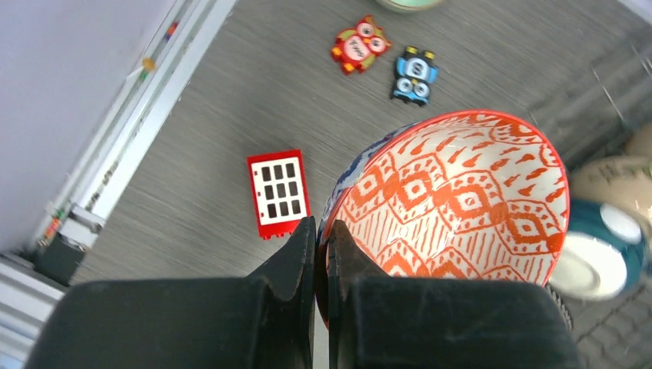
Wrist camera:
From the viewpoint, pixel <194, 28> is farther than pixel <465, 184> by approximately 24.4 cm.
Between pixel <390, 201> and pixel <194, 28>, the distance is 37.9 cm.
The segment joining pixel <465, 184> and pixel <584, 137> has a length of 42.6 cm.
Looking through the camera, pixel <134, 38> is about 40.8 cm away.
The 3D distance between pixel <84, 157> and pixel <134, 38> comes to 16.2 cm.
